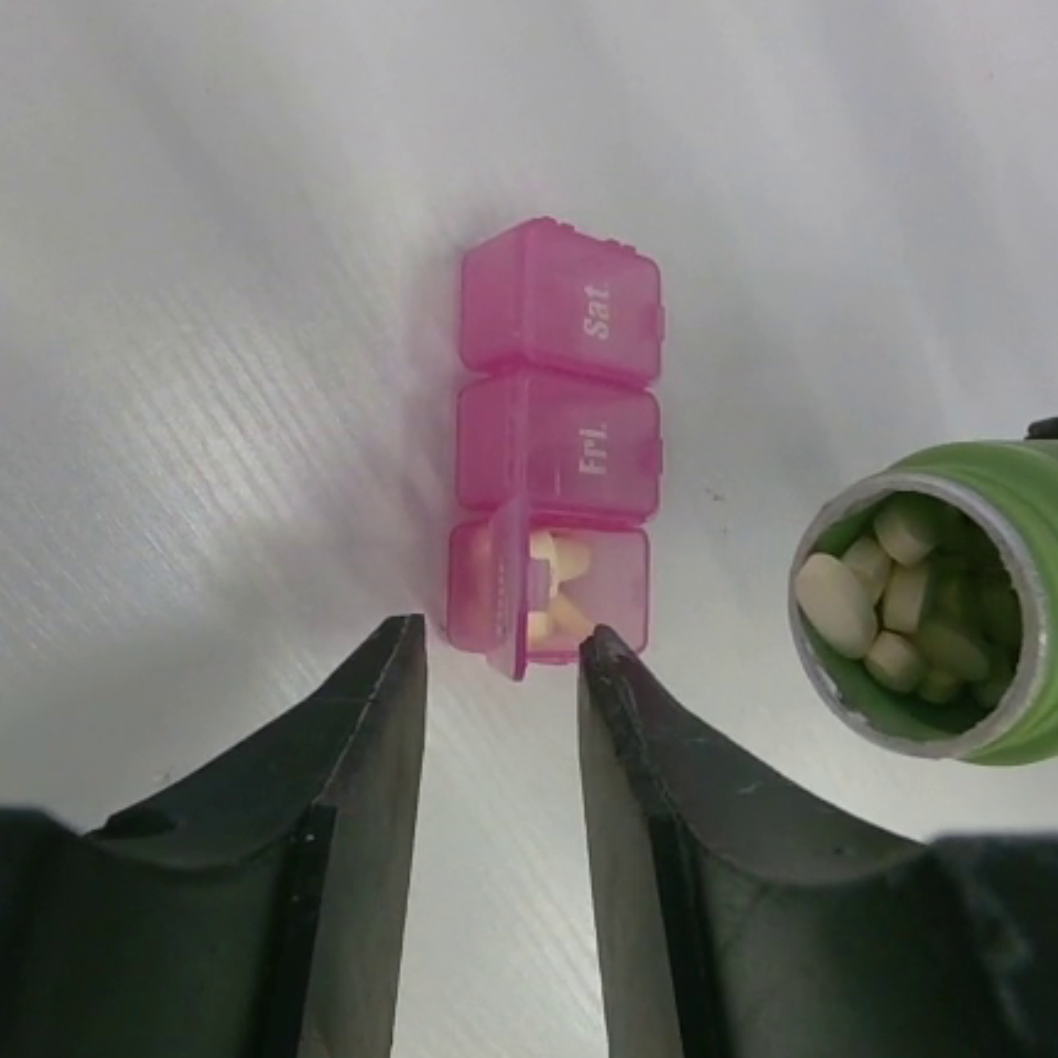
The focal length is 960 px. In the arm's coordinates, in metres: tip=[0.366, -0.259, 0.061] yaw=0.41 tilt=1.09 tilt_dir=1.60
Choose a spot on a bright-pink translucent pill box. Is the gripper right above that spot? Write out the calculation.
Bright-pink translucent pill box: pixel (558, 440)
Where the gripper would land: (369, 644)
Gap right in the image ~ 0.028 m
Gap up in the image ~ 0.038 m
Image right, in the arm's axes = (cos(yaw), sin(yaw)) = (cos(0.41), sin(0.41)) = (0.917, 0.399)
Image up, in the arm's axes = (-sin(yaw), cos(yaw)) = (-0.399, 0.917)
Move = gap right * image right + gap up * image up = 0.028 * (0.917, 0.399) + 0.038 * (-0.399, 0.917) = (0.011, 0.046) m
New position = tip + move = (0.366, -0.259) + (0.011, 0.046) = (0.377, -0.213) m
Length of the move = sqrt(0.011**2 + 0.046**2) = 0.047 m
Lined up (within 0.02 m)? 0.047 >= 0.02, so no
